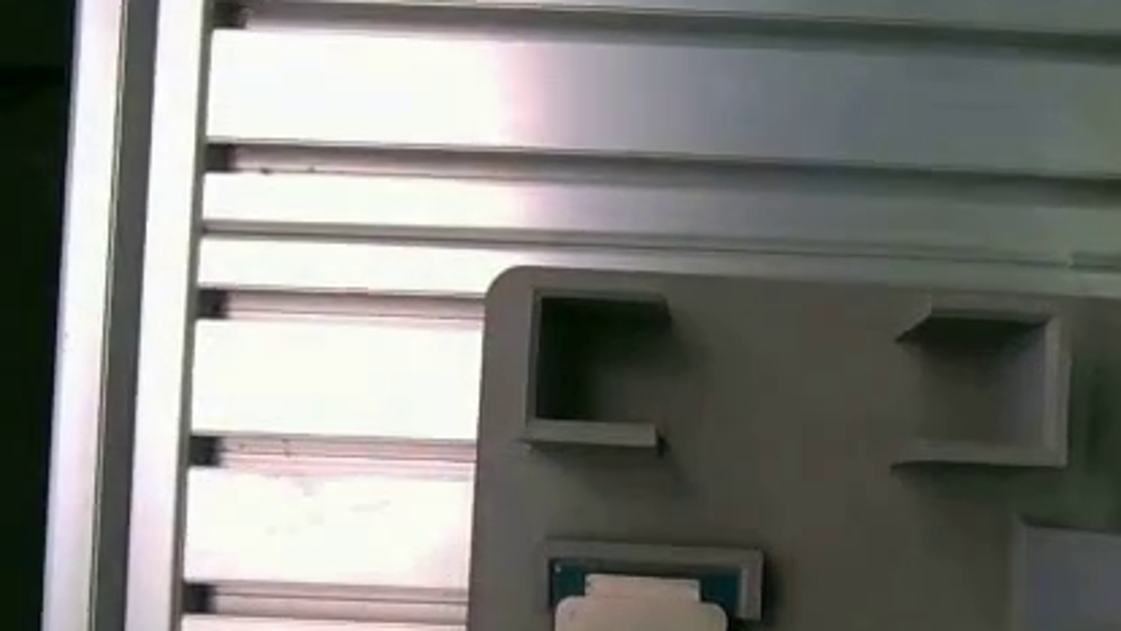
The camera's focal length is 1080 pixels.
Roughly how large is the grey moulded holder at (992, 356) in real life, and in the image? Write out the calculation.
Actual span ≈ 3.8 cm
Edge pixels: (981, 464), (986, 299)
Span in the image = √((986 − 981)² + (464 − 299)²) = 165 px
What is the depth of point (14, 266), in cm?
111.7
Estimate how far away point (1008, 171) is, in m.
0.292
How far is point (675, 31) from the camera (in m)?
0.294
